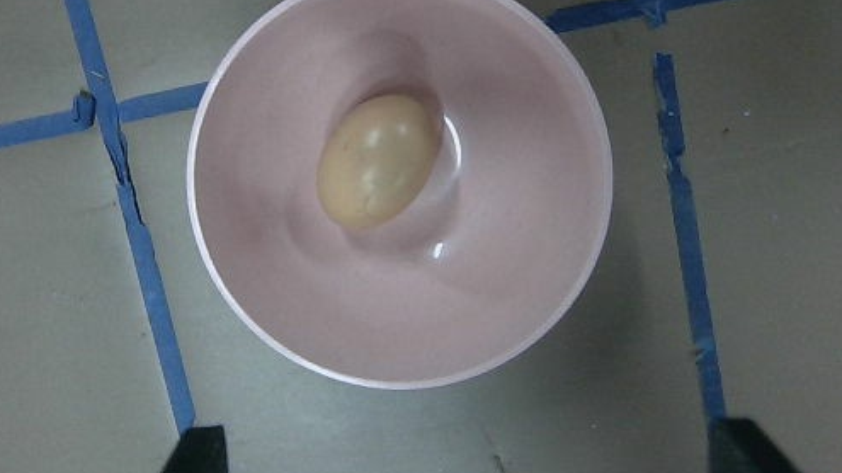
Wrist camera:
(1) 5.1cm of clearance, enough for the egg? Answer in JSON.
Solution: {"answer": true}
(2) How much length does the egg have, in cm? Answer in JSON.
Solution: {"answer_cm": 5.8}
